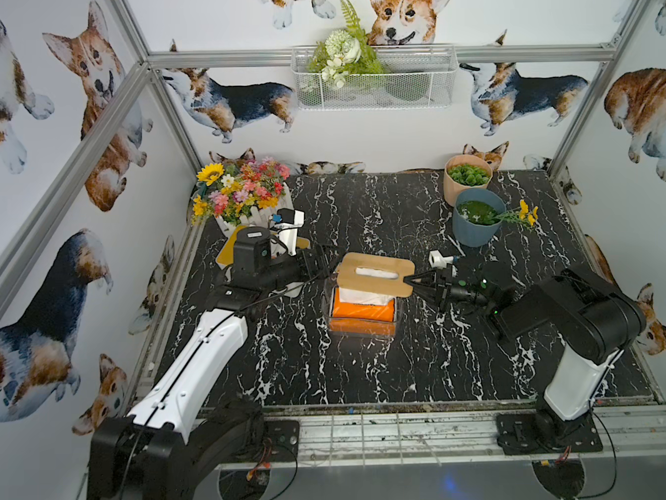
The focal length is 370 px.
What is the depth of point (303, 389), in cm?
82.0
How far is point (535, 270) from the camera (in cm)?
100.5
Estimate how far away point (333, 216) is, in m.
1.129
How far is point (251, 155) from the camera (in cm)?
122.0
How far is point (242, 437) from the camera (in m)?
0.627
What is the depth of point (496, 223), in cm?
97.1
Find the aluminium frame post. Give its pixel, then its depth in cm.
(614, 52), 93.5 cm
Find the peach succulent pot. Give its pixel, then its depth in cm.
(460, 172), 106.9 cm
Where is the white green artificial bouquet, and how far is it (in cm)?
(343, 52), 80.1 cm
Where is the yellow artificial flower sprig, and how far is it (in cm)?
(520, 215), 93.5 cm
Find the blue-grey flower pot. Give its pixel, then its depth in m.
(475, 220), 1.031 m
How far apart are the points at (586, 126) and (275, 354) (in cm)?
106.0
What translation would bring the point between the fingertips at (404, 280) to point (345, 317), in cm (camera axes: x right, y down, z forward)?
-13.4, 9.0, 2.0
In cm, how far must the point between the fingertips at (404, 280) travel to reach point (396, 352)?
18.2
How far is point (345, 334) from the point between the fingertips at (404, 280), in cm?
20.8
